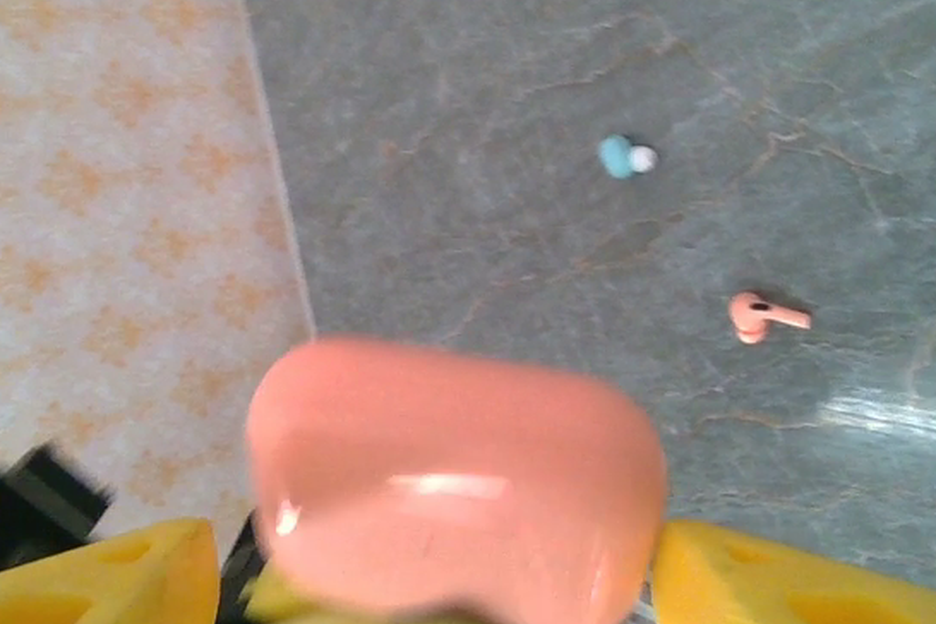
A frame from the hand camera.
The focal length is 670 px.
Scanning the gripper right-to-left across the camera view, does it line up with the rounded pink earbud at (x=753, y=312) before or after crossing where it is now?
before
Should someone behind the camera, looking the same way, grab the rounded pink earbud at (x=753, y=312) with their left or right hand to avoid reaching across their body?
right
